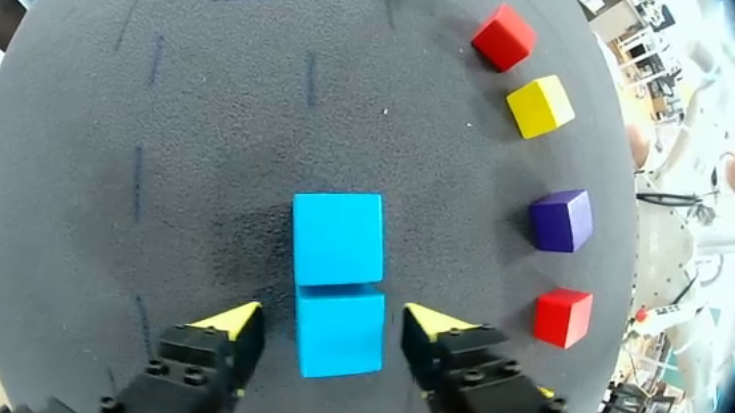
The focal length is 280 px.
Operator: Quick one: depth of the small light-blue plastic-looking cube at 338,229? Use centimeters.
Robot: 9.1 centimeters
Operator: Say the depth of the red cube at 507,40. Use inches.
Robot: 4.8 inches
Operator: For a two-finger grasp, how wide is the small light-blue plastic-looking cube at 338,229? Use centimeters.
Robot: 2.9 centimeters
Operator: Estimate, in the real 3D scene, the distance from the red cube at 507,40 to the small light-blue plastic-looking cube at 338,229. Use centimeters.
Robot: 15.0 centimeters
